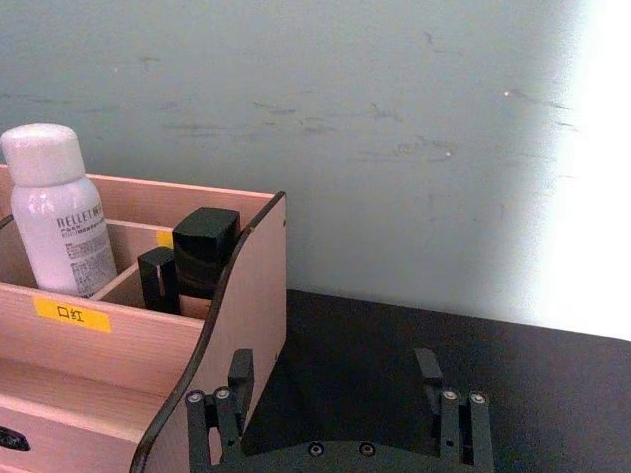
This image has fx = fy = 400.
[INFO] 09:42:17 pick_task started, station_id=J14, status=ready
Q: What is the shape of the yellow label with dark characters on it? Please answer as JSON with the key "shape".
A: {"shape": "rectangular"}
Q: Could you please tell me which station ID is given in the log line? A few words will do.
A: Station J14
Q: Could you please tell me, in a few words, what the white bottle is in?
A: A wooden organizer
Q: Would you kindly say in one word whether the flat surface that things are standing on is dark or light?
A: Dark
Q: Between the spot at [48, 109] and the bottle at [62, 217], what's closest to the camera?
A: the bottle at [62, 217]
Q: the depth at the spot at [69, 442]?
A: approx. 17.1 centimeters
